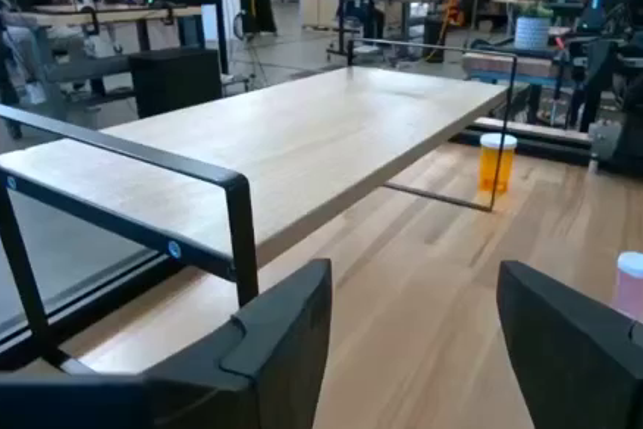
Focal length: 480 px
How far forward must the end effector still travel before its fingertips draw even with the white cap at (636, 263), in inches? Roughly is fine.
8 inches
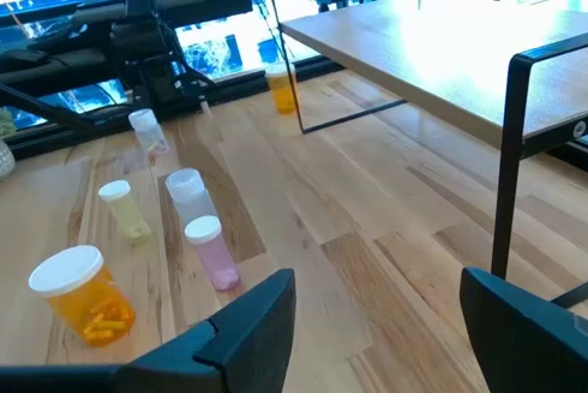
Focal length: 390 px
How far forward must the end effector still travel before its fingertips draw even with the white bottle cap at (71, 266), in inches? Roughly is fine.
6 inches
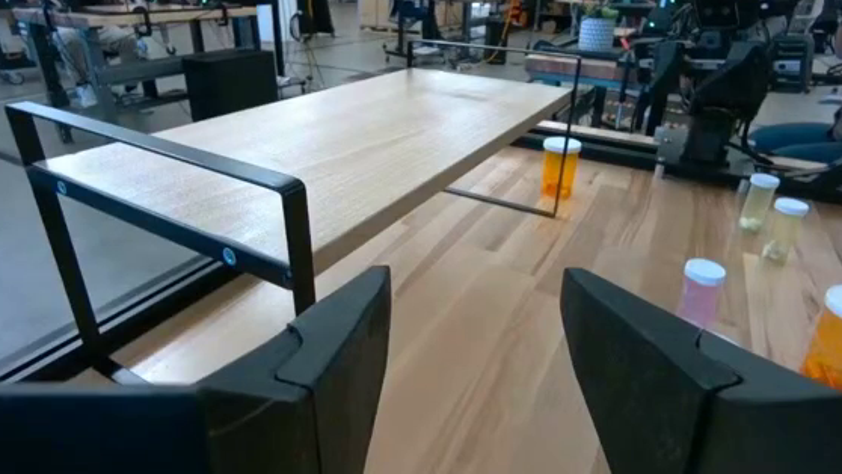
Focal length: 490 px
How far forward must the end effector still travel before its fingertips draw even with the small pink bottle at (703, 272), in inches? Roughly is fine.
8 inches
